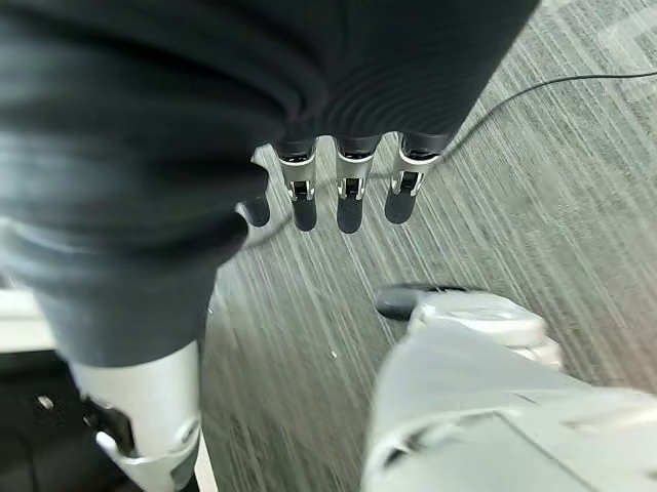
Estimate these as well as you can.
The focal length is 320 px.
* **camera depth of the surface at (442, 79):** 2.8 in
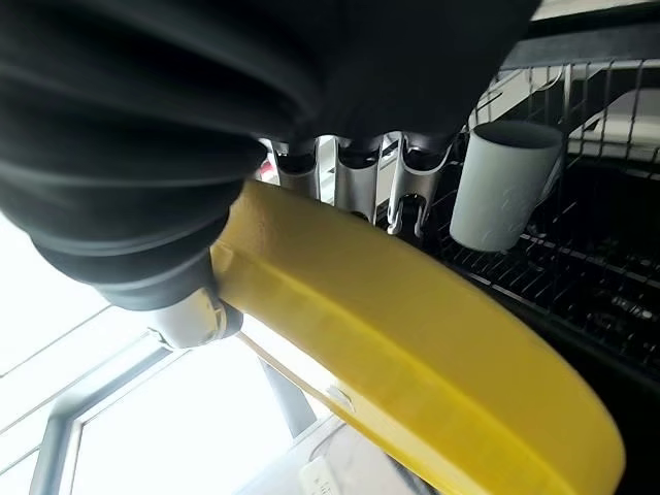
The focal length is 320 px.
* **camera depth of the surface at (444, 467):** 3.7 in
